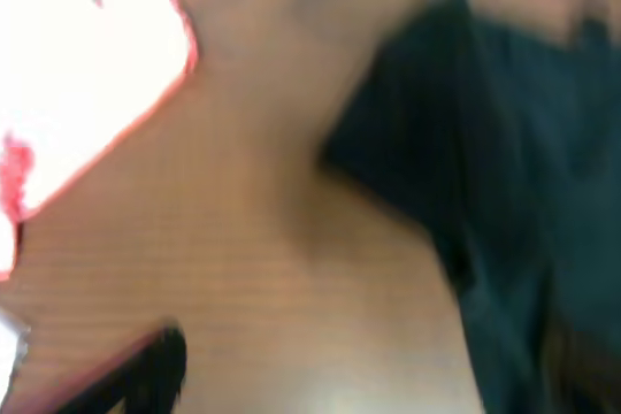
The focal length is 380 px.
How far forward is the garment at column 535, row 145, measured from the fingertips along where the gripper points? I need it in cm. The garment at column 535, row 145 is 16.2 cm ahead.
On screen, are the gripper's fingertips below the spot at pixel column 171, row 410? No.
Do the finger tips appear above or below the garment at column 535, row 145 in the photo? In the photo, the finger tips are below the garment at column 535, row 145.
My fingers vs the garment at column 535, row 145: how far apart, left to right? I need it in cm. Approximately 11.5 cm right.
